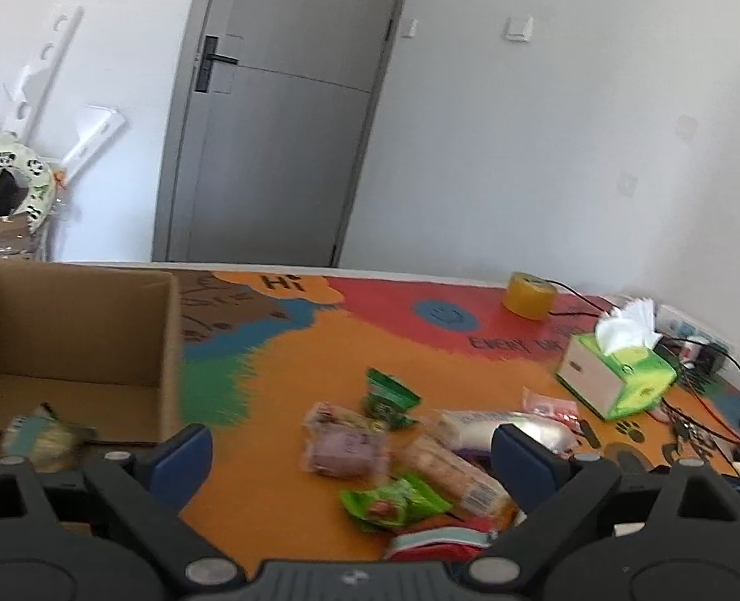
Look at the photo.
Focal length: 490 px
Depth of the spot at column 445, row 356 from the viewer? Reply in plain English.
In this image, the depth of the spot at column 445, row 356 is roughly 54.4 cm.
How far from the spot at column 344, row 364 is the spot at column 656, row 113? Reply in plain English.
The 3D distance between the spot at column 656, row 113 and the spot at column 344, row 364 comes to 94.2 cm.
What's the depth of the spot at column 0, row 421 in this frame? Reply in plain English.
The spot at column 0, row 421 lies at roughly 25.7 cm from the camera.
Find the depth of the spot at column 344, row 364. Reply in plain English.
The camera sees the spot at column 344, row 364 at a depth of 47.7 cm.
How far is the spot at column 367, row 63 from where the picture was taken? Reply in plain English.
The depth at the spot at column 367, row 63 is 196.7 cm.
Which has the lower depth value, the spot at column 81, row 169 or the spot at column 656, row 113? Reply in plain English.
Of the spot at column 81, row 169 and the spot at column 656, row 113, the lower depth value goes to the spot at column 656, row 113.
